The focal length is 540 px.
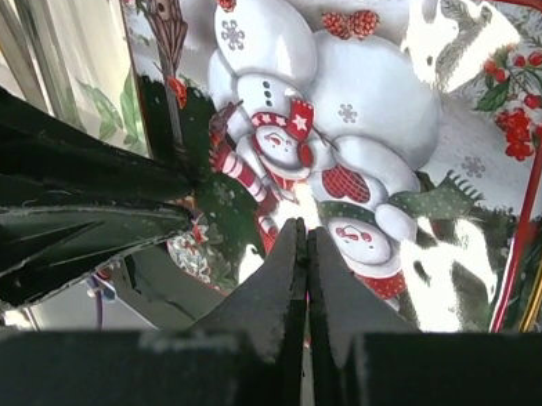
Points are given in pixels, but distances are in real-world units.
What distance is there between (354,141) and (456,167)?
1.35 inches

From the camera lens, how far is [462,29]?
127 millimetres

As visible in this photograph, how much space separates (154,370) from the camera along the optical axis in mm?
34

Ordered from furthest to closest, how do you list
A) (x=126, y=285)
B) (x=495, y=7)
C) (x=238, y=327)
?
(x=126, y=285) > (x=495, y=7) > (x=238, y=327)

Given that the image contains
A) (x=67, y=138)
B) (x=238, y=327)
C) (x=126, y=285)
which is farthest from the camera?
(x=126, y=285)

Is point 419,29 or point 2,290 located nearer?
point 419,29

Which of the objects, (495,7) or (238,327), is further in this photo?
(495,7)

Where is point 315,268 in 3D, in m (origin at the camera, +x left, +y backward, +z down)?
(-0.009, -0.106, 0.013)

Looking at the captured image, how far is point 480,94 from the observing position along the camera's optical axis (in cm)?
13.3

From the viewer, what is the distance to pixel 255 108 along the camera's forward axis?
0.19 meters

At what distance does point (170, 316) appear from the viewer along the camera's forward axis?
1.698 feet

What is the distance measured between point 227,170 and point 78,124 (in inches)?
9.16

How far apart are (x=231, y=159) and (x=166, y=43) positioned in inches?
2.02

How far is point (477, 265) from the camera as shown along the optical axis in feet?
0.53

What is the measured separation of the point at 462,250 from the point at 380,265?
1.40 inches

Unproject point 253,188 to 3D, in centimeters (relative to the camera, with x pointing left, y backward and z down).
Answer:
(0.7, -21.8, -0.6)

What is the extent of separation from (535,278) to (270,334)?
0.12 metres

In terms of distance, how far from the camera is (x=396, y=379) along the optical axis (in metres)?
0.03

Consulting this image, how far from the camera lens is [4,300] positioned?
0.23m

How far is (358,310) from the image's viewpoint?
85 mm

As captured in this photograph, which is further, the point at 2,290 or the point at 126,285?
the point at 126,285

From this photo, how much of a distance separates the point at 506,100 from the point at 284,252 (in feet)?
0.22

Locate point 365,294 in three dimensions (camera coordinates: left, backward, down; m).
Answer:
(-0.016, -0.092, 0.015)
